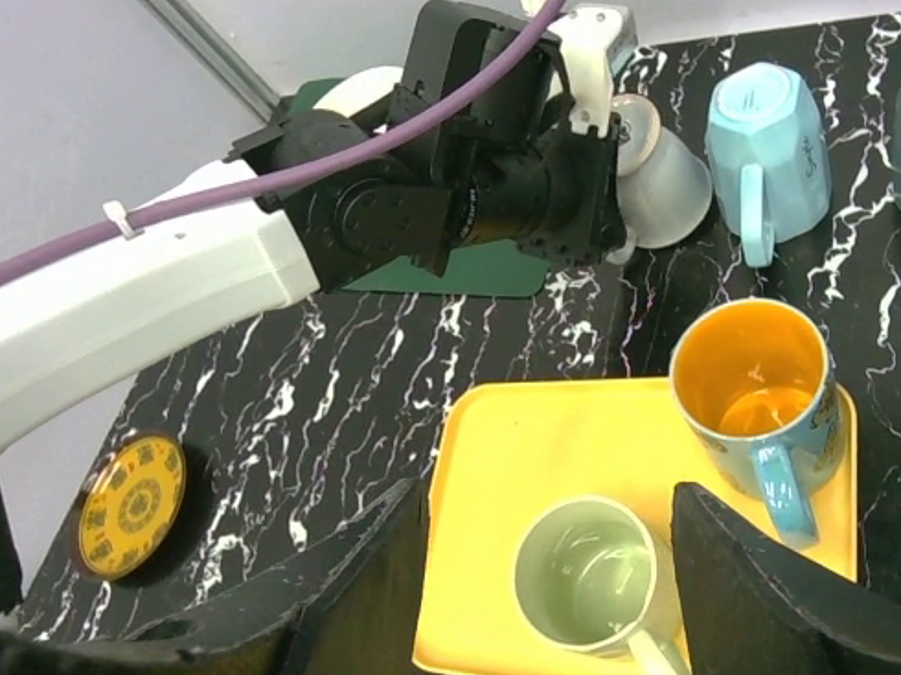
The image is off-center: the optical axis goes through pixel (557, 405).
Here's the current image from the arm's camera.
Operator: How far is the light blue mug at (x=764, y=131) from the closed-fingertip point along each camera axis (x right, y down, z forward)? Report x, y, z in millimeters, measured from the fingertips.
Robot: (135, -196, 313)
